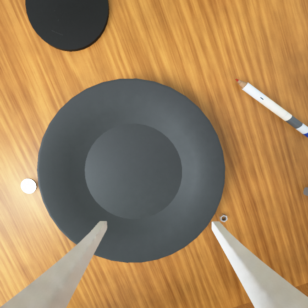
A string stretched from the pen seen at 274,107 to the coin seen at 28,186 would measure 34.9cm.
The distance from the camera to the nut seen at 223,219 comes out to 21.4cm.
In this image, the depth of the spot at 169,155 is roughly 20.2cm.
